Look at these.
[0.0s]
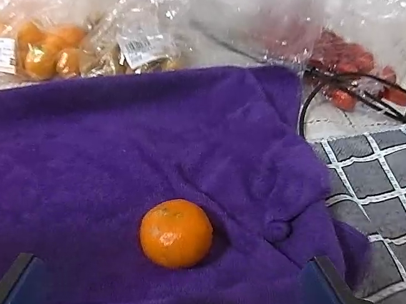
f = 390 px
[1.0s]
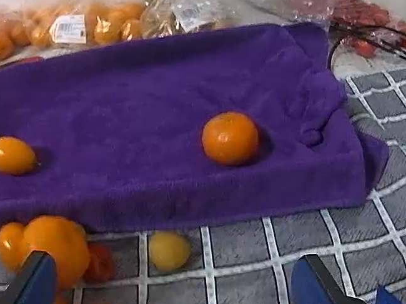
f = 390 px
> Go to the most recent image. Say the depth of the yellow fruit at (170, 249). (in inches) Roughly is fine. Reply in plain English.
9 inches.
